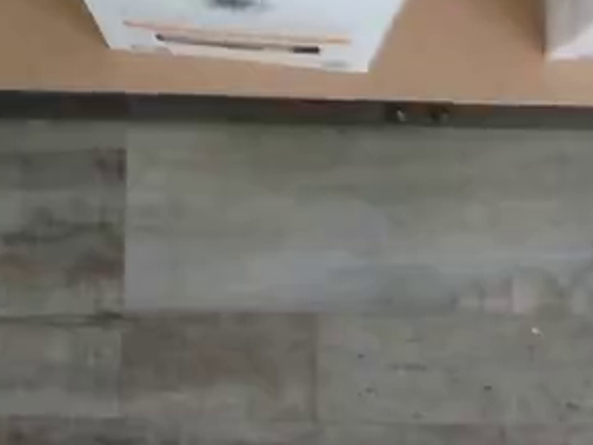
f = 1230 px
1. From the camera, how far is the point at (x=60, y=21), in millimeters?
Roughly 563 millimeters.
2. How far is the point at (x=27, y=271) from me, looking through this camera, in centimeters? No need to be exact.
Roughly 62 centimeters.
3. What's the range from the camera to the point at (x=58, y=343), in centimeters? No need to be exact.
Roughly 62 centimeters.
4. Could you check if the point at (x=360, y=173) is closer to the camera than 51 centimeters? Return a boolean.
False
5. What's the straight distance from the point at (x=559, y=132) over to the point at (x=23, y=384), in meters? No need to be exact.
Roughly 0.30 meters.
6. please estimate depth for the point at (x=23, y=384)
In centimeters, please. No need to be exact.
Roughly 62 centimeters.
